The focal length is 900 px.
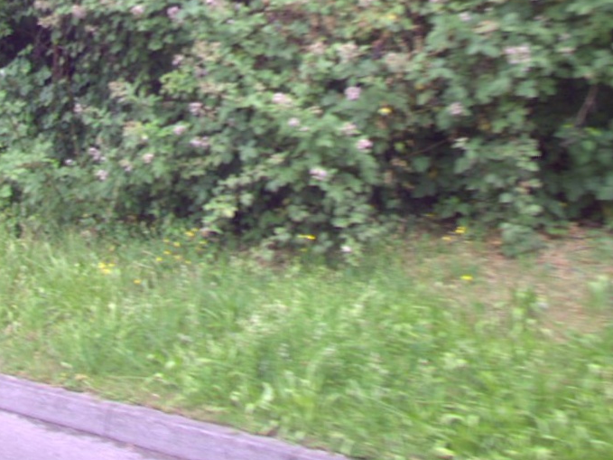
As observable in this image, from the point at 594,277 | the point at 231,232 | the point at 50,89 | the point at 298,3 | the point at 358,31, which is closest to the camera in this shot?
the point at 594,277

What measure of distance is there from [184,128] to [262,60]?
2.20 feet

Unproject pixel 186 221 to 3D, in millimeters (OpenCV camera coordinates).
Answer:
(-836, -44, 6307)

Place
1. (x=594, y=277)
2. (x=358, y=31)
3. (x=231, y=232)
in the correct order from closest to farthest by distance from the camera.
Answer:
(x=594, y=277) < (x=358, y=31) < (x=231, y=232)

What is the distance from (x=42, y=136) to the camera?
7039mm

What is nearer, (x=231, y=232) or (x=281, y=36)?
(x=281, y=36)

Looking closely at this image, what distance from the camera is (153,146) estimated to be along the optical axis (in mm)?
6175

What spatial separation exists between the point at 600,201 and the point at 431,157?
954 millimetres

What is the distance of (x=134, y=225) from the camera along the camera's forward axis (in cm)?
660

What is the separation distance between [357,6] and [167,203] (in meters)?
1.86

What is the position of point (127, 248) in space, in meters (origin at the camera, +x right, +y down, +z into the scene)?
(-1.26, 0.14, 6.37)

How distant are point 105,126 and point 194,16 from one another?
6.09ft

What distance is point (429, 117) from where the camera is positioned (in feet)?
18.5

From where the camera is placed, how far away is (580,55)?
514cm

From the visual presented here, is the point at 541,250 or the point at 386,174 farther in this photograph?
the point at 386,174

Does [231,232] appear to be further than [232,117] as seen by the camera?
Yes

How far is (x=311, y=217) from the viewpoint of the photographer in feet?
20.6

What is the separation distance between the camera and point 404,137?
5.67 meters

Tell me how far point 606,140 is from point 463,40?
3.00 ft

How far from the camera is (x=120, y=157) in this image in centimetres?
722

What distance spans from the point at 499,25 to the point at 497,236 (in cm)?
116

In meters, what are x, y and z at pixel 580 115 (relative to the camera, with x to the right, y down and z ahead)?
(1.57, -0.68, 5.75)

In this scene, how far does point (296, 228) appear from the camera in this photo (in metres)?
5.72
